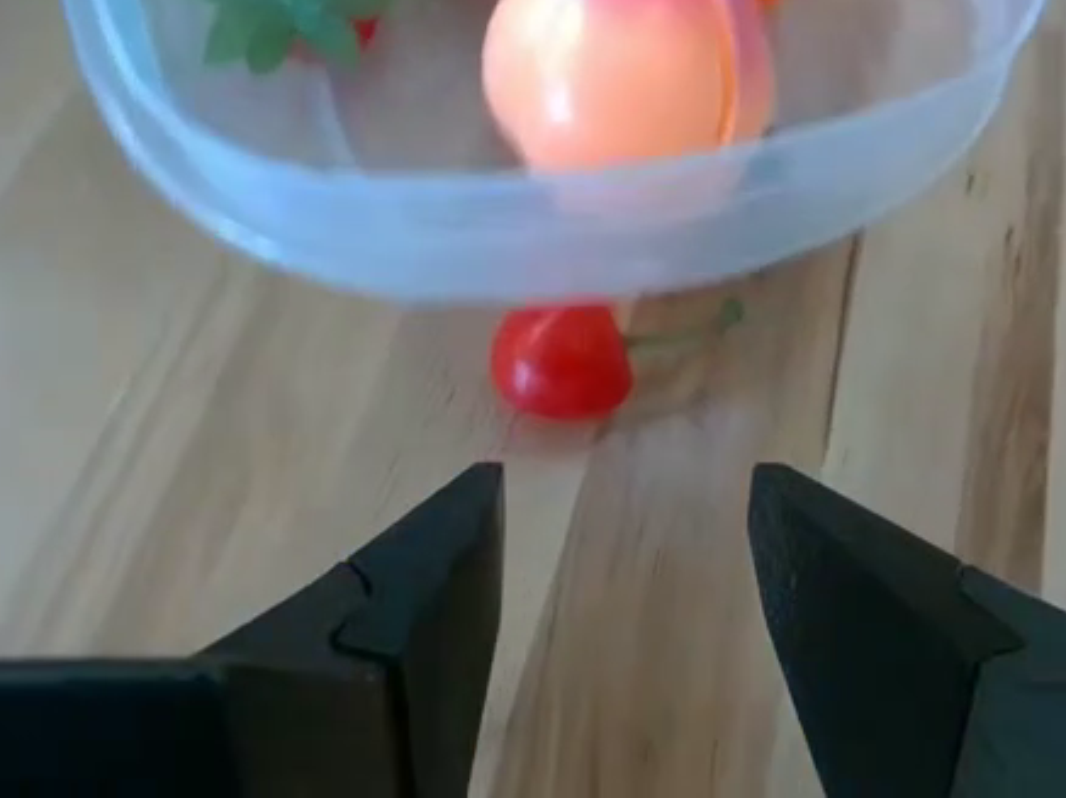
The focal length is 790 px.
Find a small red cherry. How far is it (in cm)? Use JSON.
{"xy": [563, 361], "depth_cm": 14.6}
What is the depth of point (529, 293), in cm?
12.1
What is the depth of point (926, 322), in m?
0.168
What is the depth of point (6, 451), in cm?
15.4
